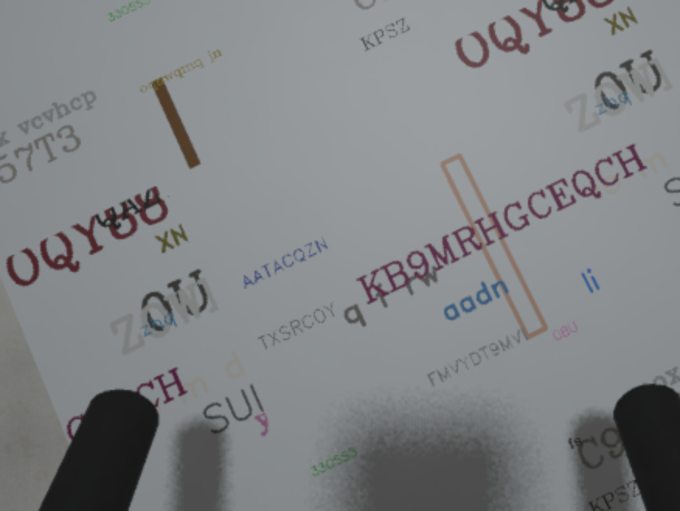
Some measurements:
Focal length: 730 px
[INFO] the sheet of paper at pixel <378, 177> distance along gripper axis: 3 in
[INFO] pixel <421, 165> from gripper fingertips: 3 in
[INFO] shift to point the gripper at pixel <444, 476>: 1 in to the right, 2 in down
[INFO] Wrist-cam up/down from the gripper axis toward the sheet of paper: up
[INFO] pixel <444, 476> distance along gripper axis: 1 in
